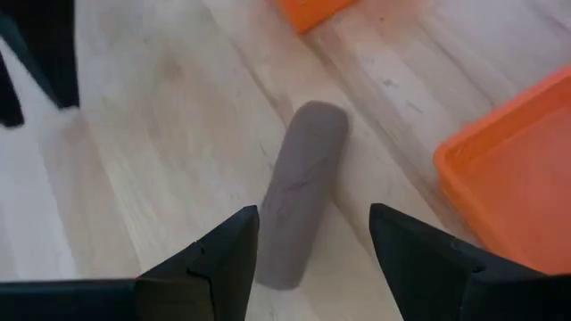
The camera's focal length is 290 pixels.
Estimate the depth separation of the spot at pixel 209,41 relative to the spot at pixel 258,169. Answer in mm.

36 mm

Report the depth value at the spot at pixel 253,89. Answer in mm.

222 mm

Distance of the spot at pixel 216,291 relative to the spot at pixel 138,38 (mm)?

271 mm

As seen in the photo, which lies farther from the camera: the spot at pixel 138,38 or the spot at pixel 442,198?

the spot at pixel 138,38

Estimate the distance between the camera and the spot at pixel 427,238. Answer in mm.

74 mm

